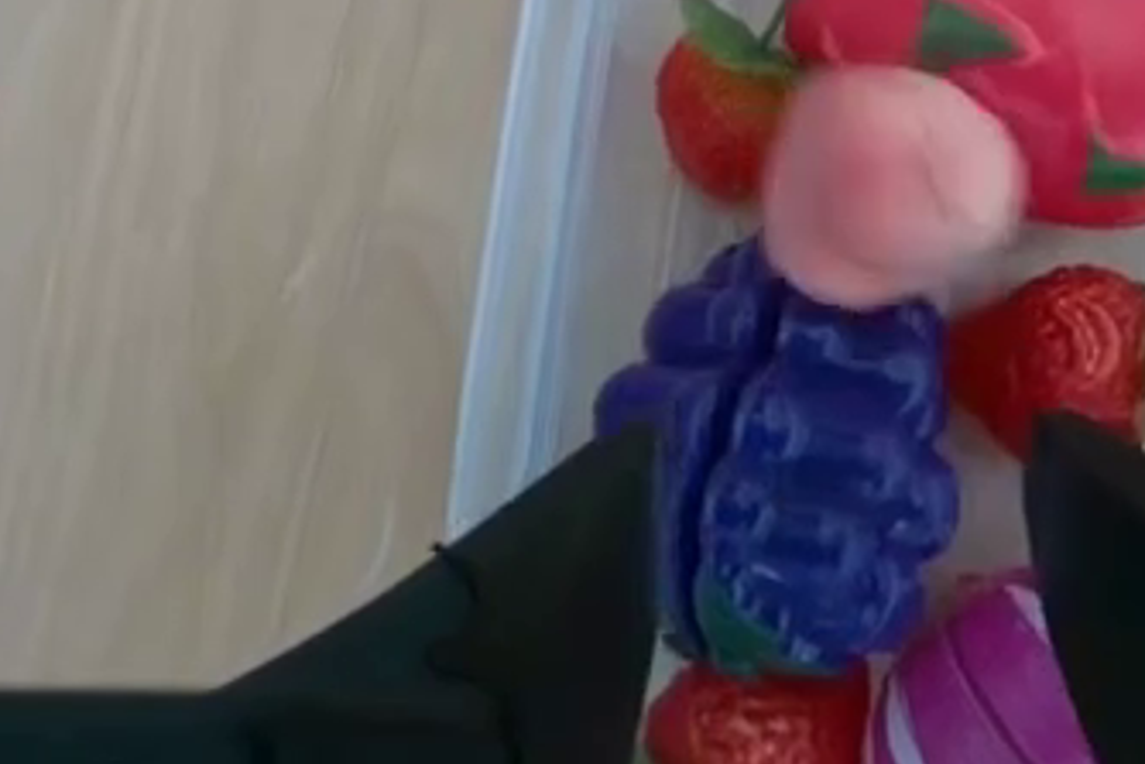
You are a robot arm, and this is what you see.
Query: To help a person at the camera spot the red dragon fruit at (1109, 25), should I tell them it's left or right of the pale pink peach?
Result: right
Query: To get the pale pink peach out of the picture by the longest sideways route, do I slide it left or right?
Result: left
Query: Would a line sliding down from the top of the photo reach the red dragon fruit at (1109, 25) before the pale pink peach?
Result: yes
